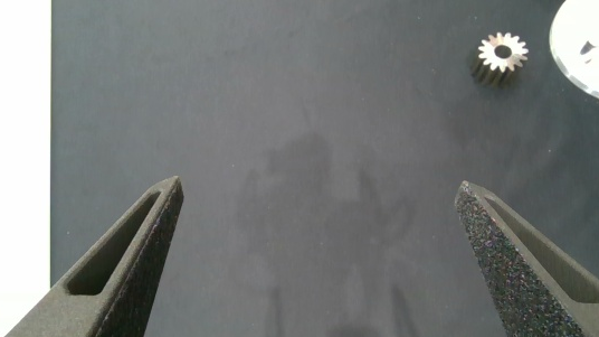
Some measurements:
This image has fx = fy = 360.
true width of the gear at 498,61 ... 0.038 metres.
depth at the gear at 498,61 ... 0.323 metres.
